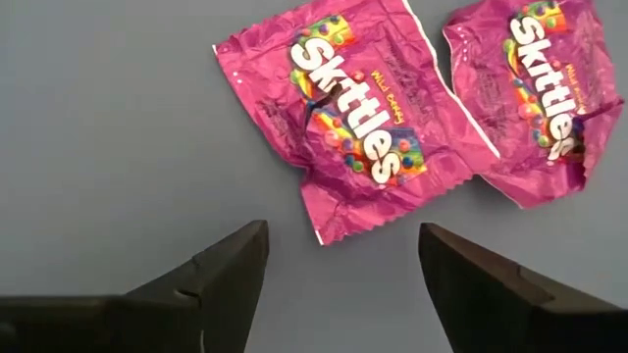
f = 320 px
- the spot at (x=69, y=64) z distance from camera: 95 millimetres.
- camera-to-spot at (x=518, y=314) distance: 62 millimetres.
- sensor-to-spot at (x=372, y=302) distance: 109 millimetres.
- the spot at (x=4, y=106) distance to camera: 92 millimetres.
